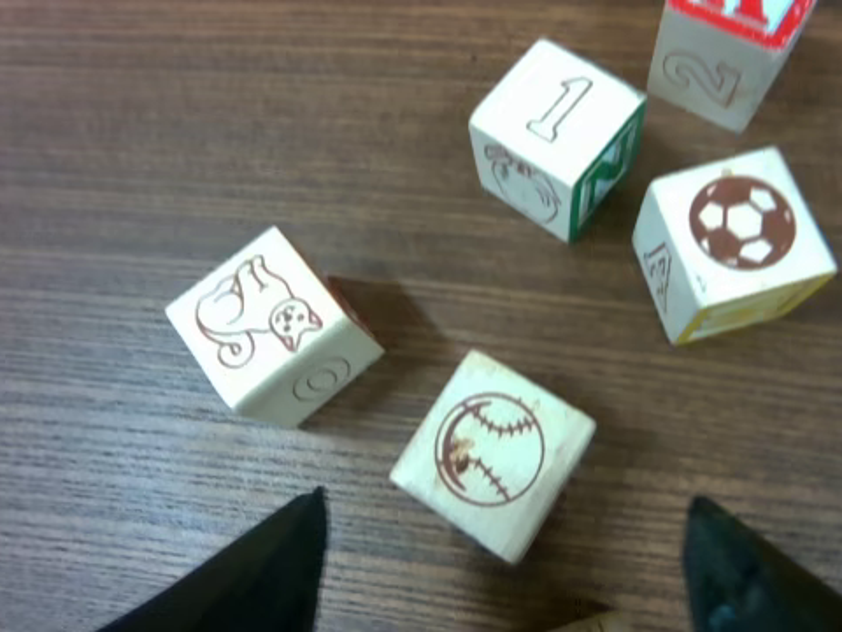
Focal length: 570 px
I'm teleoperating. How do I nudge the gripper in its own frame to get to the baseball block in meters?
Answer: Left by 0.003 metres, up by 0.002 metres and forward by 0.017 metres
